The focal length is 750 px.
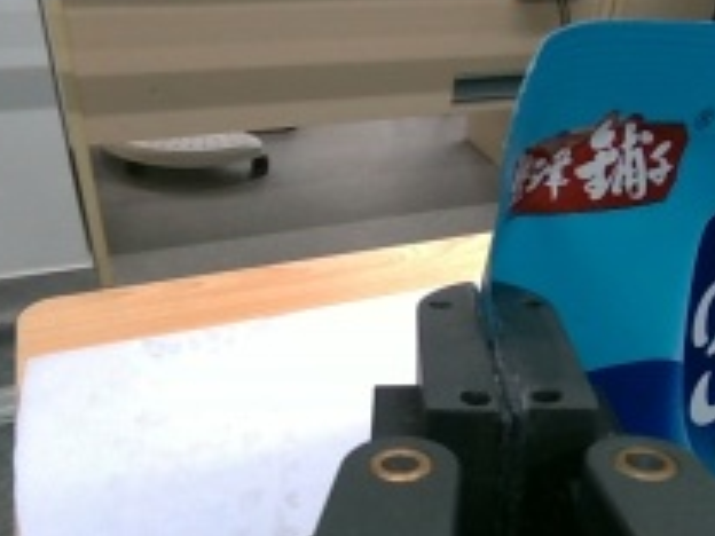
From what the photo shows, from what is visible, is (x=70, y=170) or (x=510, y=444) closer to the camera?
(x=510, y=444)

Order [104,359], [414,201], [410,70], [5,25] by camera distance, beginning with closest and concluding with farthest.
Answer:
[104,359] < [5,25] < [410,70] < [414,201]

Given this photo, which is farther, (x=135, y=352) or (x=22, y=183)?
(x=22, y=183)

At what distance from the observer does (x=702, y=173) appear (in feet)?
0.41

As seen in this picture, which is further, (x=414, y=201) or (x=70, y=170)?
(x=414, y=201)

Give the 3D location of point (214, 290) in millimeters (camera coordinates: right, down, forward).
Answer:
(-107, 18, 571)

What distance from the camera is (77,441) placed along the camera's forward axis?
0.41 metres

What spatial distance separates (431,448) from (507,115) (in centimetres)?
214.1

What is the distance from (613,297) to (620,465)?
66mm

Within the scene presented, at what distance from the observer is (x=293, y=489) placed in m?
0.39

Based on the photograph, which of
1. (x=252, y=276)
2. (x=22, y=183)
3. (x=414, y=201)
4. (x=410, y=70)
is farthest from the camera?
(x=414, y=201)

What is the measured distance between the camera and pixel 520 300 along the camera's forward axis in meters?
0.11

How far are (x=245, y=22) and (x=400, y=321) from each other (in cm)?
109.2

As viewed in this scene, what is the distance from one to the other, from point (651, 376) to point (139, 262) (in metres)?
1.65

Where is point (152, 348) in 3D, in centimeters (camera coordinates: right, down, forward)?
(-13.0, 5.2, 48.4)

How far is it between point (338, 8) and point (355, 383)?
46.91 inches

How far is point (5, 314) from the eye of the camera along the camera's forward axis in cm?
153.5

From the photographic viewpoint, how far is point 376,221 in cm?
190.2

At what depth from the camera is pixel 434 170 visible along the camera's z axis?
2185 mm

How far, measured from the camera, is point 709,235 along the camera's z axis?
5.58 inches

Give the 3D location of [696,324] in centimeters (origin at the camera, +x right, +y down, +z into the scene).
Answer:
(6.7, 1.1, 14.4)

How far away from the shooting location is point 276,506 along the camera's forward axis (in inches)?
14.79

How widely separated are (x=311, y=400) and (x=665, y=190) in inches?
13.50
